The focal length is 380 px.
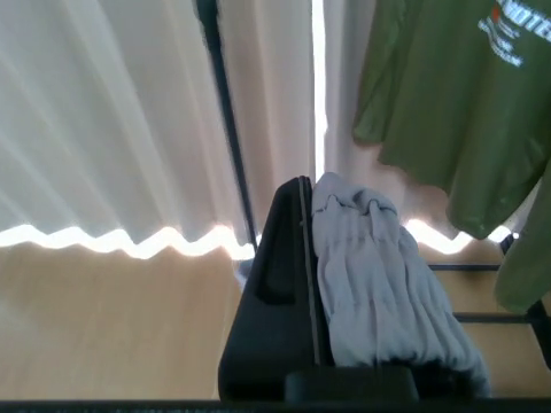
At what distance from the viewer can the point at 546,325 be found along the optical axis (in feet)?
3.200

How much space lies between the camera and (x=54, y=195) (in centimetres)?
118.6

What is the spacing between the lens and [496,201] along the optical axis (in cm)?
65.5

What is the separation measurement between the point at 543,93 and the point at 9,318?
1.511 metres

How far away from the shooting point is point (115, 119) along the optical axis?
955 mm

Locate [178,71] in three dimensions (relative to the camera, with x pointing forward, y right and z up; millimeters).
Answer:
(833, -215, 298)

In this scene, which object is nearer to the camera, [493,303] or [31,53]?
[31,53]

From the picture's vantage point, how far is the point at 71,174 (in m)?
1.103

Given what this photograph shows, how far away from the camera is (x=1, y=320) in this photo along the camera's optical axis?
1222 millimetres

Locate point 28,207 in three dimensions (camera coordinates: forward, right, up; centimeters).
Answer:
(123.6, -80.7, -0.2)

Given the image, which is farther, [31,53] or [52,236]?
[52,236]

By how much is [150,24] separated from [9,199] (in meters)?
0.830

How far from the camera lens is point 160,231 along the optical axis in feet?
4.390

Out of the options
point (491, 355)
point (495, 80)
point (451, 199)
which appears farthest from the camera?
point (491, 355)

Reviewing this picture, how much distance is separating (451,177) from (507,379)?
1.897 ft

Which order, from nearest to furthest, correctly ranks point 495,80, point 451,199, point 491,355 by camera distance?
point 495,80 < point 451,199 < point 491,355

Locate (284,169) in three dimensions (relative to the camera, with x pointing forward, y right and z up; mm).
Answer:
(1039, 22, 103)

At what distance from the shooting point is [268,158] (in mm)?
1034

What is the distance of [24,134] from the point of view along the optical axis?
99.2 cm

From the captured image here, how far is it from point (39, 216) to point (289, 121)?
940mm

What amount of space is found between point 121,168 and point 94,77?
11.65 inches

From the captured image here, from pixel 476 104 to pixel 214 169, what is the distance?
690 mm

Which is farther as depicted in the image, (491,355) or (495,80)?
(491,355)
